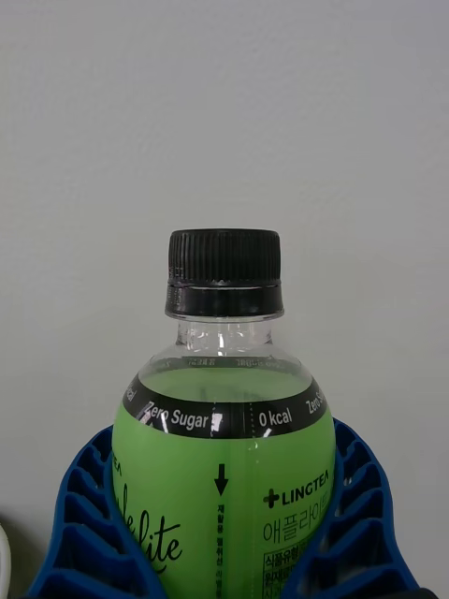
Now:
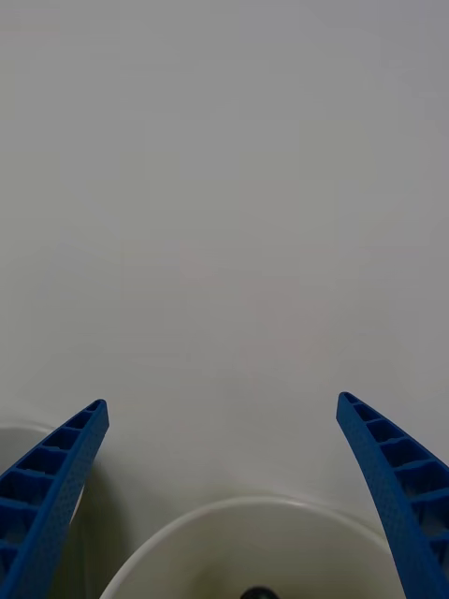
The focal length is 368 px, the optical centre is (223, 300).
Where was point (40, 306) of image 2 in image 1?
out of view
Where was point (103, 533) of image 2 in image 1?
out of view
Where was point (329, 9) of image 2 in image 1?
out of view
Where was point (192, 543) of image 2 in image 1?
out of view
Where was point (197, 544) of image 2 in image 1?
out of view
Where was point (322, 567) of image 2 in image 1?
out of view
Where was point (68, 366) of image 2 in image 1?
out of view
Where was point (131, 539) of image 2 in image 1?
out of view
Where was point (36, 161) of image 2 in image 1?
out of view
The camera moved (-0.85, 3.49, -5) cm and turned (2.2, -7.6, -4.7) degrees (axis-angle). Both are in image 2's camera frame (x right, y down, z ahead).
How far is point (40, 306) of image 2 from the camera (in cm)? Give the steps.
Match in image 1: out of view, so can't triangulate
Depth ≈ 33.1 cm
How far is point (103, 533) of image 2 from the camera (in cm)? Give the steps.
Match in image 1: out of view, so can't triangulate
Depth ≈ 37.6 cm
